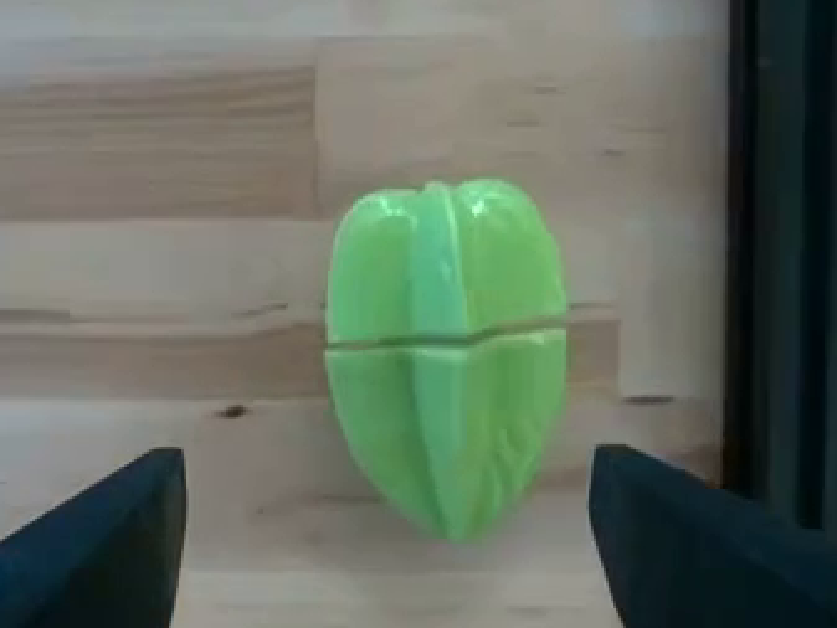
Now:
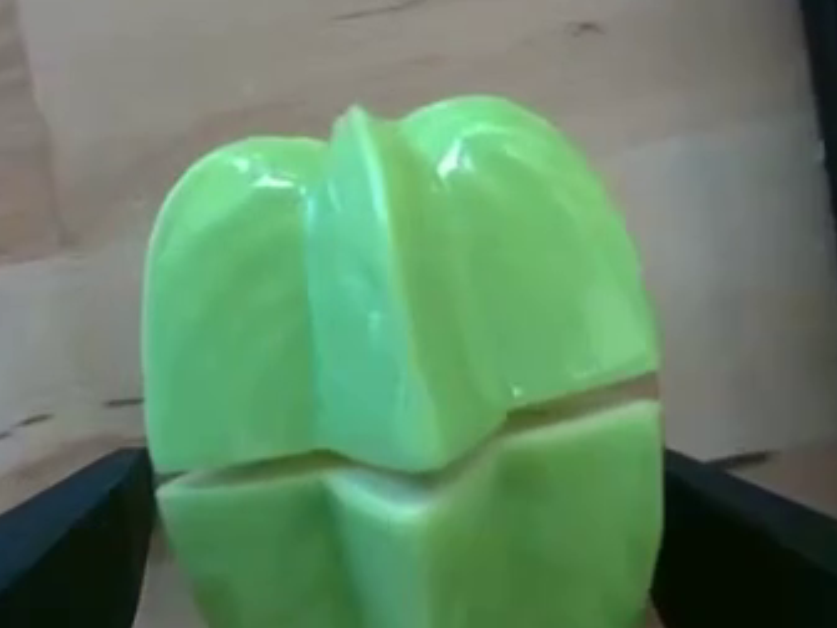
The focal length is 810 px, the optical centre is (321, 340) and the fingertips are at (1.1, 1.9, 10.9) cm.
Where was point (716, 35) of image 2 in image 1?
[679, 170]
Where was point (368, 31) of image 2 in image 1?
[499, 133]
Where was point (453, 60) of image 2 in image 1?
[542, 157]
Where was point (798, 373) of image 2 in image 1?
[695, 357]
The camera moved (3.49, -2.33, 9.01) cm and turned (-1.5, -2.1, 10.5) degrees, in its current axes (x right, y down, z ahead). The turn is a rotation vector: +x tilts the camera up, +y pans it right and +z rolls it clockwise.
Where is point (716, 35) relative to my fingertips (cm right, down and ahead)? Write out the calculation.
In image 1: (679, 170)
Lens distortion: small
Corrected for the turn = (679, 170) rotated by (1.5, 2.1, -10.5) degrees = (677, 78)
Shift in y = 78 - 35 = 43 px
Pixels from centre = 78 - 340 = -262 px
Depth = (focal length · move down - pixels from centre · move ahead) / shift = (810 · (-2.33) - (-262) · 9.01) / 43 = (-1887.3 - (-2360.62)) / 43 = 473.32 / 43 = 11.0 cm
Right of the camera = (x - centre x) · depth / focal length = (716 - 321) · 11.0 / 810 = 5.4 cm
Down from the camera = (y - centre y) · depth / focal length = (35 - 340) · 11.0 / 810 = -4.1 cm
From the fingertips = (right, down, depth) - fingertips = (5.4, -4.1, 11.0) - (1.1, 1.9, 10.9) = (4.3, -6.0, 0.1) cm
Between the fingers? no
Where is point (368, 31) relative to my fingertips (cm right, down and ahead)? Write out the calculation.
In image 1: (499, 133)
Lens distortion: small
Corrected for the turn = (499, 133) rotated by (1.5, 2.1, -10.5) degrees = (488, 76)
Shift in x = 488 - 368 = 120 px
Pixels from centre = 488 - 321 = 167 px
Depth = (focal length · move right - pixels from centre · move ahead) / shift = (810 · 3.49 - 167 · 9.01) / 120 = (2826.9 - 1504.67) / 120 = 1322.23 / 120 = 11.0 cm
Right of the camera = (x - centre x) · depth / focal length = (368 - 321) · 11.0 / 810 = 0.6 cm
Down from the camera = (y - centre y) · depth / focal length = (31 - 340) · 11.0 / 810 = -4.2 cm
From the fingertips = (right, down, depth) - fingertips = (0.6, -4.2, 11.0) - (1.1, 1.9, 10.9) = (-0.5, -6.1, 0.1) cm
Between the fingers? no
